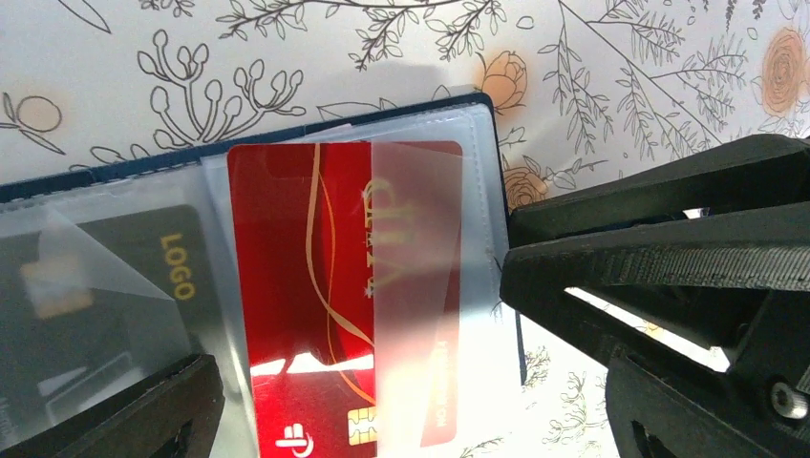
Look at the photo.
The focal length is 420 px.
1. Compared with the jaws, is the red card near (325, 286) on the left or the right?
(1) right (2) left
(2)
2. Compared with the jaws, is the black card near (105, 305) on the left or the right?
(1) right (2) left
(2)
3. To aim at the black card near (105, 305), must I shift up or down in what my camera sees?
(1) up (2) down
(1)
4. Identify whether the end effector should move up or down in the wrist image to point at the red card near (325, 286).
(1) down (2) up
(2)
